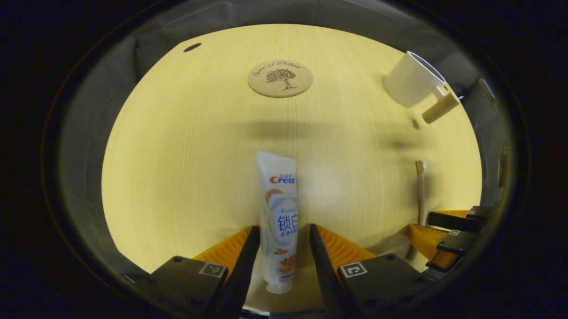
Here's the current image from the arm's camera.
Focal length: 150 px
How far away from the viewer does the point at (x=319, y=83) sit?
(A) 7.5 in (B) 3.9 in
A
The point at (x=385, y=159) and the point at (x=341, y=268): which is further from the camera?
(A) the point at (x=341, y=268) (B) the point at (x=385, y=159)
B
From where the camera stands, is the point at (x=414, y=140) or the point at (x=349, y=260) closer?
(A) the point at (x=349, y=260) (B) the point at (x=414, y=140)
A
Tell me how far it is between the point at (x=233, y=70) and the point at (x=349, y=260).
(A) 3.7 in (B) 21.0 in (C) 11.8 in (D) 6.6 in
C
